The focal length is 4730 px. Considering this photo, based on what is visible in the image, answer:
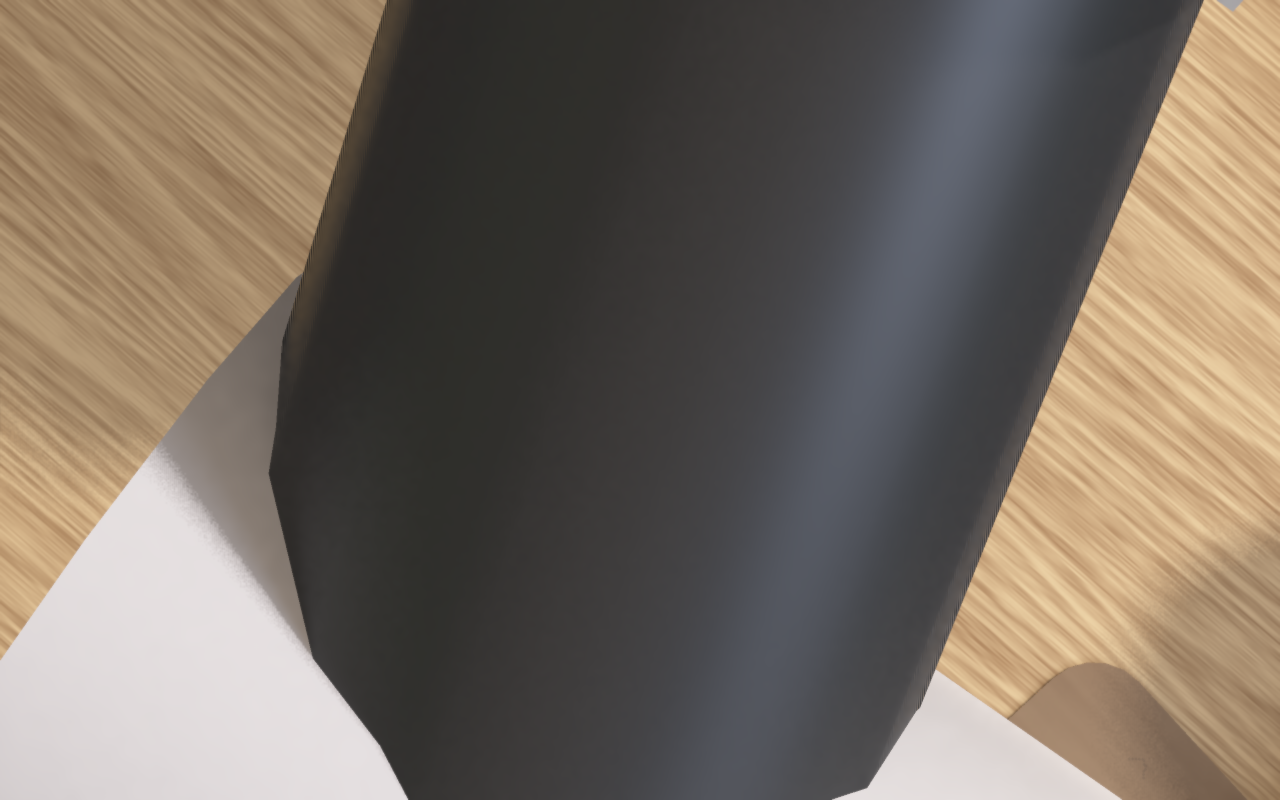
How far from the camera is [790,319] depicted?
472mm

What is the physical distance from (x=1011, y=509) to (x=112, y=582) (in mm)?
471

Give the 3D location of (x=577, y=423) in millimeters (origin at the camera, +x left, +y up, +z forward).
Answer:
(6, -2, 480)

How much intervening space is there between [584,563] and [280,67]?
1.586 feet

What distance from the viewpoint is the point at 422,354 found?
0.487m

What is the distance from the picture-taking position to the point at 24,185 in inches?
37.74

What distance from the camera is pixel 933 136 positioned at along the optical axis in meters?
0.464

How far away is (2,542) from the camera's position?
95.8 centimetres

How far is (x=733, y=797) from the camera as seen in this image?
50.5 centimetres

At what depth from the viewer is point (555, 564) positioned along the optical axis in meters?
0.488

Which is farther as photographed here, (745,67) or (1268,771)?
(1268,771)

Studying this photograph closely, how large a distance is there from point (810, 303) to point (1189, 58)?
1.639 ft

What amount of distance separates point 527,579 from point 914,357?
1.84 inches

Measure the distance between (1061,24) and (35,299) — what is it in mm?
524

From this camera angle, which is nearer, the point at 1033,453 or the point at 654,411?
the point at 654,411

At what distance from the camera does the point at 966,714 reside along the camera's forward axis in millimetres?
546

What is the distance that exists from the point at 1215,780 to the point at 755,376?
0.499 m

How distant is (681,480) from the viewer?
0.481 meters

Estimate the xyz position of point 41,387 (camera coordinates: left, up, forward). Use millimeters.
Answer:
(121, 3, 958)

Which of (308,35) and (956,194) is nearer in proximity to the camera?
(956,194)

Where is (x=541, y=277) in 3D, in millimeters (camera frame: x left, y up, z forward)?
(10, 12, 476)
